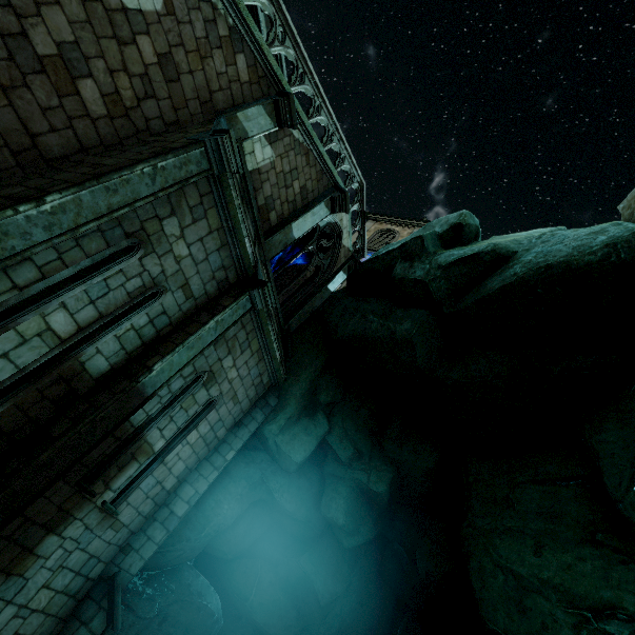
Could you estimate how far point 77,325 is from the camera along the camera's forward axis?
5.40 meters

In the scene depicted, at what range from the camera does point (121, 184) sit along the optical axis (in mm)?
4880

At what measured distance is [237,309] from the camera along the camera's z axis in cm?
760

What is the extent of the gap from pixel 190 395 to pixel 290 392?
3.52 m

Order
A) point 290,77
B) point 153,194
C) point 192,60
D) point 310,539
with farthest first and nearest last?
point 310,539 → point 290,77 → point 192,60 → point 153,194

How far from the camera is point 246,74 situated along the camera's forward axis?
800 centimetres

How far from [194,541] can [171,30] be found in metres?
11.8

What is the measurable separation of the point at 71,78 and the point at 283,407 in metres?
8.65

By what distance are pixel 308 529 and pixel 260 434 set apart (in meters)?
4.71

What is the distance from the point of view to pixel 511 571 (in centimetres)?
705

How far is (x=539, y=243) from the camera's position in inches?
313

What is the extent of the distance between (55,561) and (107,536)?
3.14 ft

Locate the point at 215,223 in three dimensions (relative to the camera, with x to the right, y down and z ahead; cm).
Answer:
(-214, -196, 714)

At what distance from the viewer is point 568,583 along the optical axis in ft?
20.2

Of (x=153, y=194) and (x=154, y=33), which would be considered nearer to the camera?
(x=153, y=194)

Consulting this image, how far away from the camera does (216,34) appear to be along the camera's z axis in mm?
7114

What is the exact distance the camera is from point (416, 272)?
31.2ft

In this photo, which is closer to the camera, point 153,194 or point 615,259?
point 153,194

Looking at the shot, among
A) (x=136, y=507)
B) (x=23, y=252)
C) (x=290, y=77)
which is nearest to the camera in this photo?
(x=23, y=252)

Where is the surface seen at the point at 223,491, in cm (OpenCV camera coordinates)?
(-274, 509, 978)

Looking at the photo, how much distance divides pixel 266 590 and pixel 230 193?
1357 cm

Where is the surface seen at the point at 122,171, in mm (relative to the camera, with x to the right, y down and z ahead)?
(-2743, -2054, 4816)

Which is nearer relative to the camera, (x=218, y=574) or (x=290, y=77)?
(x=290, y=77)
